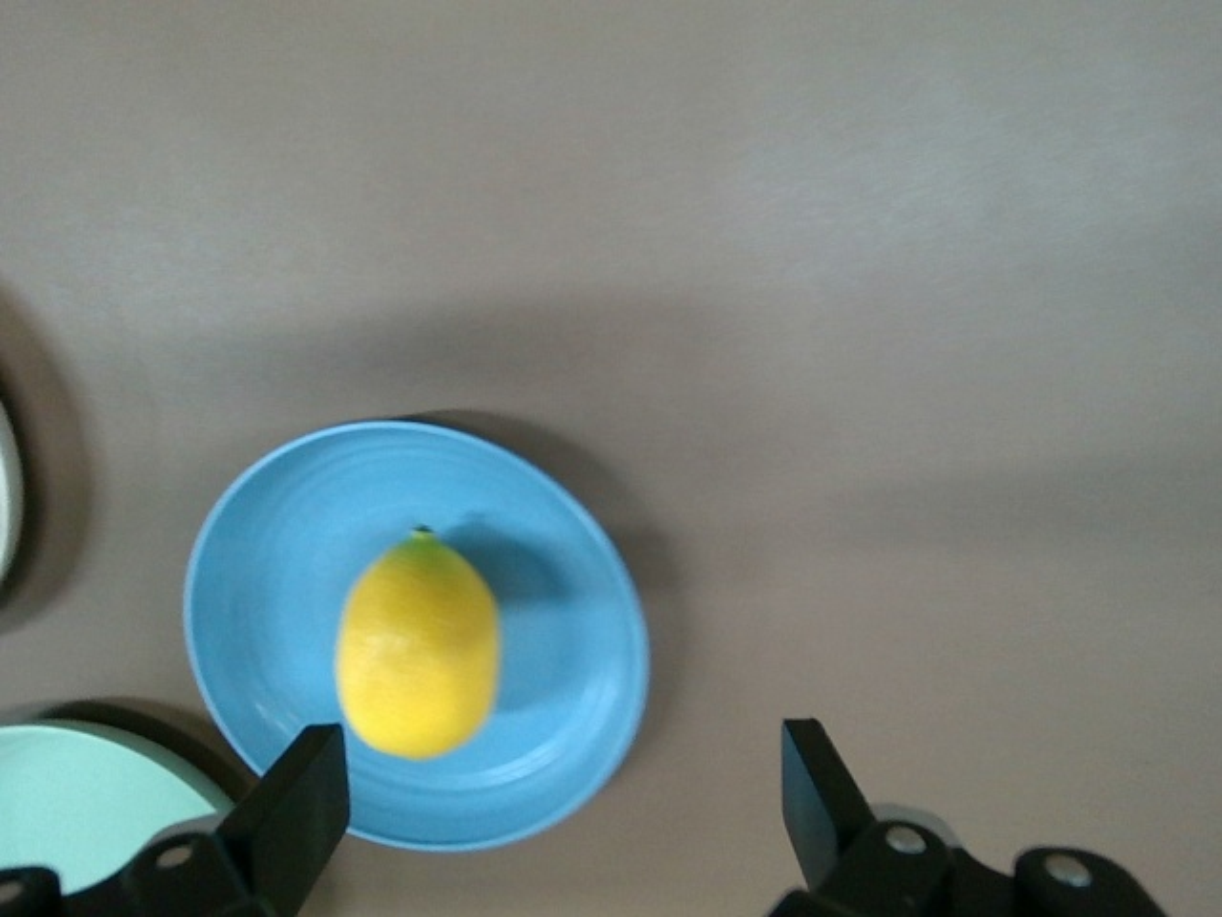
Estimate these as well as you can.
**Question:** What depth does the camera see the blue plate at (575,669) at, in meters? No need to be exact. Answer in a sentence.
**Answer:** It's roughly 0.32 m from the lens.

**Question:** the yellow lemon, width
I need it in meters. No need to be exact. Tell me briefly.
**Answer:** Around 0.06 m, I'd say.

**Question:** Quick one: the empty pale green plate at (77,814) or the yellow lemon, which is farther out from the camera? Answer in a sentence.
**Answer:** I think the empty pale green plate.

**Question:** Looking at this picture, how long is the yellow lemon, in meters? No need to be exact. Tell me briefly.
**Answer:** Probably 0.09 m.

